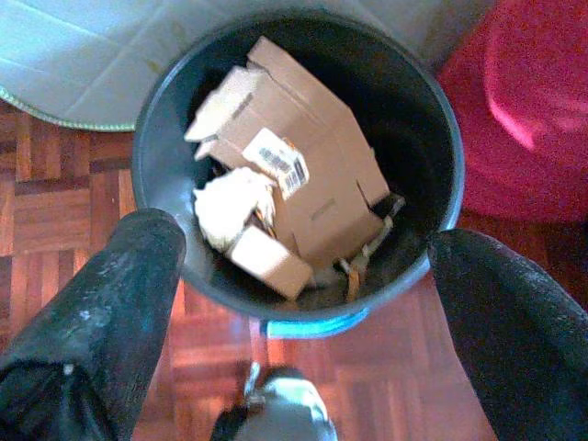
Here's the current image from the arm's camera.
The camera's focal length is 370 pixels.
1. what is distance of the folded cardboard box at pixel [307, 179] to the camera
44.6 centimeters
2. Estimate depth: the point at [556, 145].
37.3 centimeters
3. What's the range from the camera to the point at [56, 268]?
60.0 centimeters
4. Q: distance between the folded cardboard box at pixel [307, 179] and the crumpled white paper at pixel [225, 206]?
11.2 centimeters
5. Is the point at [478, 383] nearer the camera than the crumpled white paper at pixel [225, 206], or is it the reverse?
the point at [478, 383]
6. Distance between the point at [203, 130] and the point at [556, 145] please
37.6 centimeters
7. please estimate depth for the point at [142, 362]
7.1 centimeters
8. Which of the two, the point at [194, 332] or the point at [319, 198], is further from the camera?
the point at [194, 332]
